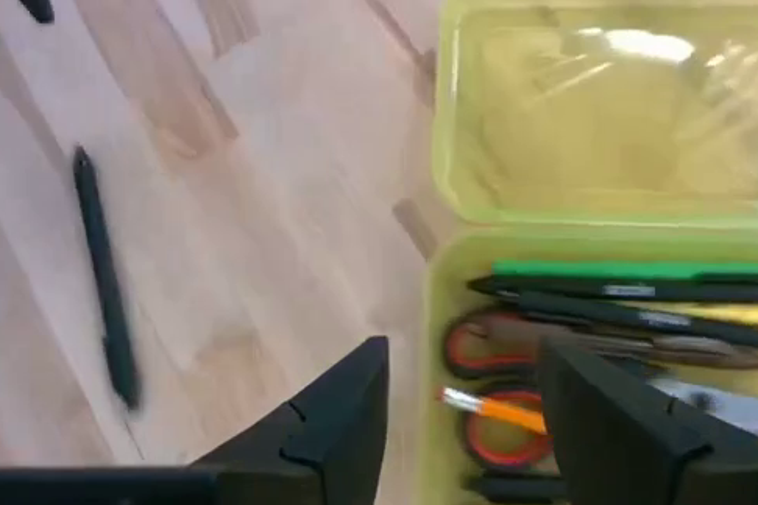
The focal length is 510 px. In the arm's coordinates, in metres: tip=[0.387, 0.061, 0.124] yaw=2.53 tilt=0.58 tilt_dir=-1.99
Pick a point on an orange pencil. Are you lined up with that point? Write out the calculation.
Orange pencil: pixel (482, 406)
Spot straight below the gripper: (484, 375)
Offset right in the image ≈ -0.001 m
Offset up in the image ≈ -0.014 m
Image right, in the arm's axes = (cos(yaw), sin(yaw)) = (cos(2.53), sin(2.53)) = (-0.819, 0.574)
Image up, in the arm's axes = (-sin(yaw), cos(yaw)) = (-0.574, -0.819)
Move = offset right × image right + offset up × image up = -0.001 × (-0.819, 0.574) + (-0.014) × (-0.574, -0.819) = (0.009, 0.011) m
Goal = tip + move = (0.387, 0.061) + (0.009, 0.011) = (0.396, 0.072) m
Distance to move = √(0.009² + 0.011²) = 0.014 m
Lined up (within 0.02 m)? 0.014 < 0.02, so yes
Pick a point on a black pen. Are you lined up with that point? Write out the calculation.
Black pen: pixel (119, 349)
Spot straight below the gripper: (484, 375)
Offset right in the image ≈ -0.180 m
Offset up in the image ≈ 0.011 m
Image right, in the arm's axes = (cos(yaw), sin(yaw)) = (cos(2.53), sin(2.53)) = (-0.819, 0.574)
Image up, in the arm's axes = (-sin(yaw), cos(yaw)) = (-0.574, -0.819)
Move = offset right × image right + offset up × image up = -0.180 × (-0.819, 0.574) + 0.011 × (-0.574, -0.819) = (0.141, -0.112) m
Goal = tip + move = (0.387, 0.061) + (0.141, -0.112) = (0.528, -0.051) m
Distance to move = √(0.141² + (-0.112)²) = 0.180 m
Lined up (within 0.02 m)? 0.180 ≥ 0.02, so no
